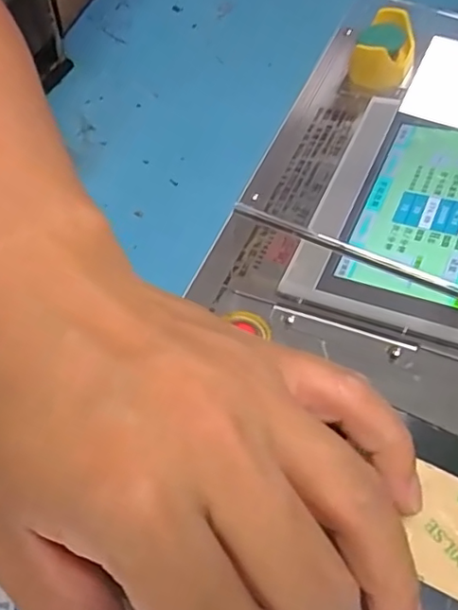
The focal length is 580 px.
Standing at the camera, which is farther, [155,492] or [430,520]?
[430,520]

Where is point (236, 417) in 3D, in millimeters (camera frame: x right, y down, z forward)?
(1, 27, 141)

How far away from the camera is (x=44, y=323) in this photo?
5.83 inches

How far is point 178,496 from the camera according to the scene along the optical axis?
128 mm

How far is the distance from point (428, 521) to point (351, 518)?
4.9 cm

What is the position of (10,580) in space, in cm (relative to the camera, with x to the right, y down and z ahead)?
(-5.5, 6.9, 14.6)

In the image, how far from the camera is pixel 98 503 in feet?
0.420

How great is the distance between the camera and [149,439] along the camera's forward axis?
13.2 centimetres

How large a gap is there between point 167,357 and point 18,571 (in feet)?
0.212

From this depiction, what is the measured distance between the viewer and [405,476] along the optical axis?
0.168 m

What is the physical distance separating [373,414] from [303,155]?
344 millimetres

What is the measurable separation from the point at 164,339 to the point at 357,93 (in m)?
0.407

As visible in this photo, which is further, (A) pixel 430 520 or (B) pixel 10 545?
(A) pixel 430 520

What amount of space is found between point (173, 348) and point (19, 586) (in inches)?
2.77

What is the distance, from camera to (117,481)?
128 millimetres

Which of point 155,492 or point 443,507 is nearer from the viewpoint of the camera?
point 155,492

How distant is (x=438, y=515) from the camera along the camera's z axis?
182 millimetres

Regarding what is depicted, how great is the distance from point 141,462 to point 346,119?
0.421 metres

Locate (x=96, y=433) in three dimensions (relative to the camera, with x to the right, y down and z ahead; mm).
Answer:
(-30, 29, 132)

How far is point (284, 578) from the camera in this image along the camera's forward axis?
5.26 inches

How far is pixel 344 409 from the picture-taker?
0.165m
